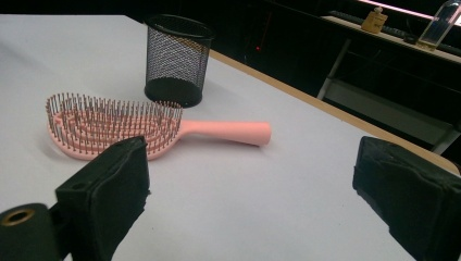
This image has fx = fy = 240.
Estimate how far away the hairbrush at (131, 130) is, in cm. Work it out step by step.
Physical size ≈ 21.8 cm
Endpoints: (48, 124), (267, 142)
Size in pixels = √((267 - 48)² + (142 - 124)²) = 220 px
Depth = focal length · physical size / size in pixels = 240 · 21.8 / 220 = 23.8 cm
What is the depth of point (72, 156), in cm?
21.0
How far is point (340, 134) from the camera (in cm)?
37.0
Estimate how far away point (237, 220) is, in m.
0.201
